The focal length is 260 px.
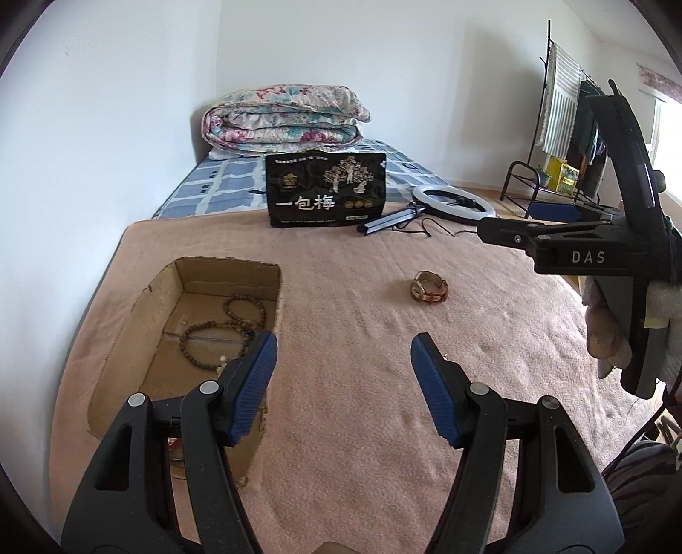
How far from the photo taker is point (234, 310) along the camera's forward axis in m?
0.324

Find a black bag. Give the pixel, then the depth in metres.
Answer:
(326,190), 0.493 metres

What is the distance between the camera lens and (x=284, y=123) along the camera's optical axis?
99.3 cm

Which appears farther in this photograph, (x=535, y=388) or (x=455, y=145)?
(x=455, y=145)

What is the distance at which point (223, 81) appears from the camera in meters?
1.121

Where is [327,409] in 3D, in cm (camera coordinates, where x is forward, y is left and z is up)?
(24.0, 1.5, -14.3)

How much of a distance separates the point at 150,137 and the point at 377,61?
139.5 cm

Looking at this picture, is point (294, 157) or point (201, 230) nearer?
point (294, 157)

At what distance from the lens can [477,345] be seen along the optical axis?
0.314m

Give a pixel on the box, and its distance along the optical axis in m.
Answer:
[128,337], 0.213 m

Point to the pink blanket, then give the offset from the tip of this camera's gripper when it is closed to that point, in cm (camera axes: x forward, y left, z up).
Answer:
(362, 405), offset (11.6, -2.2, -10.7)

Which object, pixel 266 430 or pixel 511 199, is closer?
pixel 266 430

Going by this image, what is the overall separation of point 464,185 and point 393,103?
3.073ft

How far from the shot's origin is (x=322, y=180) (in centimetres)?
48.5

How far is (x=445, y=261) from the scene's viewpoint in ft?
1.550

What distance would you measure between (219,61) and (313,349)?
1.626 m

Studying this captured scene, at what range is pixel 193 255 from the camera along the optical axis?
42.4 cm

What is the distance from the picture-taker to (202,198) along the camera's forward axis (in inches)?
26.07

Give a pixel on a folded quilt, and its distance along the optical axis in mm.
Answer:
(284, 117), 976 mm

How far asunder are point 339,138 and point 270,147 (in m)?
0.314

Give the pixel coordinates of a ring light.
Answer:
(454,200)

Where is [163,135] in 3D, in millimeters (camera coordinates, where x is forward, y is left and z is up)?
(603, 561, 416)
